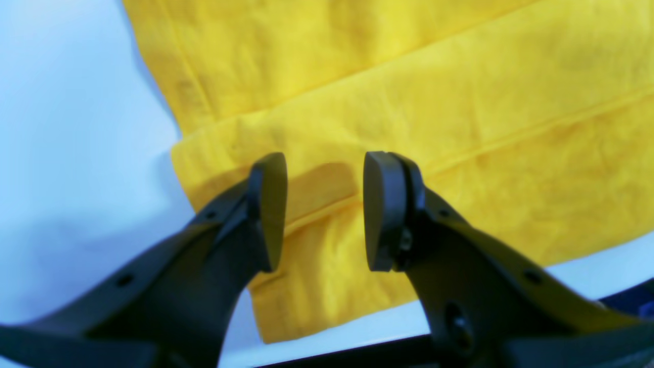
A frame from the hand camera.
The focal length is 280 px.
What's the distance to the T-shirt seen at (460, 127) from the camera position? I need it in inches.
5.0 in
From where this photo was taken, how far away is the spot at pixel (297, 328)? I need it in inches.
6.1 in
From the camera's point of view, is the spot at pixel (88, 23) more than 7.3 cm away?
Yes
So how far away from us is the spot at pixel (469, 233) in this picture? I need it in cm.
7.1 cm
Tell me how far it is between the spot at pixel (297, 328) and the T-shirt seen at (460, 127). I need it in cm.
13.5 cm
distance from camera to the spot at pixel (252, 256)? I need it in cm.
9.4 cm
